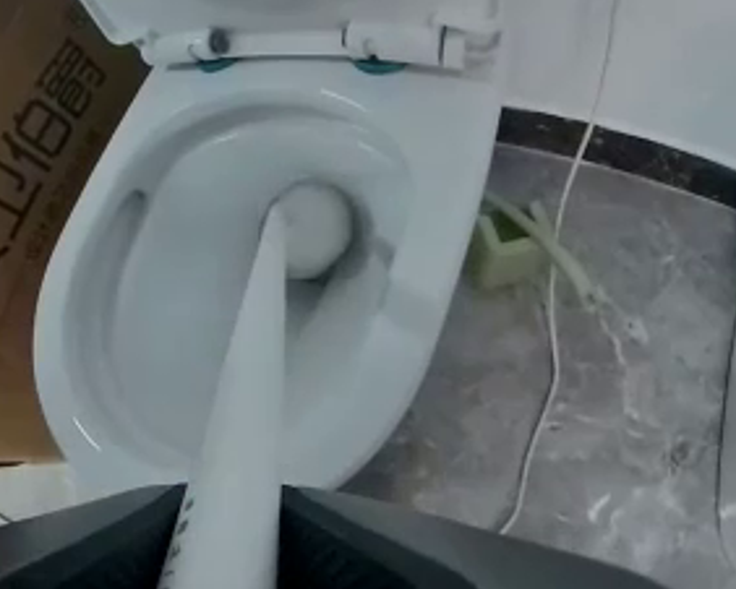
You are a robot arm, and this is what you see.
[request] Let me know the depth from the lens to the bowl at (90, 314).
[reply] The depth is 31.4 centimeters.
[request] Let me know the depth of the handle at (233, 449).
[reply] The depth is 9.3 centimeters.
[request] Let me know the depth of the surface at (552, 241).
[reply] The depth is 54.1 centimeters.
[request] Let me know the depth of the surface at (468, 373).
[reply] The depth is 61.7 centimeters.
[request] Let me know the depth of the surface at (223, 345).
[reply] The depth is 42.4 centimeters.
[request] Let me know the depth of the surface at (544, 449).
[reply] The depth is 57.3 centimeters.
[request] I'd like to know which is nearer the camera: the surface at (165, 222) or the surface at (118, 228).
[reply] The surface at (118, 228).
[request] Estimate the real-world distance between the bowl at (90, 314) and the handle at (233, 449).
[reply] Approximately 31.9 centimeters.
